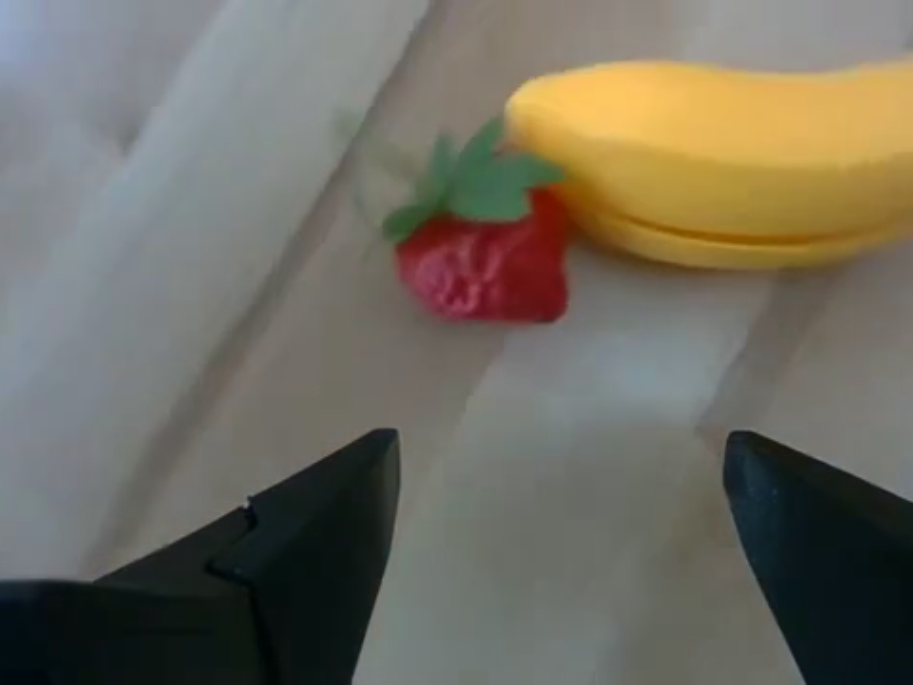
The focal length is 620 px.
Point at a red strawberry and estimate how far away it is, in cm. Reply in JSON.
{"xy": [476, 234], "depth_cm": 10.2}
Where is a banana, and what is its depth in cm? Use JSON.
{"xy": [742, 170], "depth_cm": 10.4}
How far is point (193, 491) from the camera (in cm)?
12.5
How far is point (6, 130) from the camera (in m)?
0.125
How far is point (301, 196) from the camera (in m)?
0.129
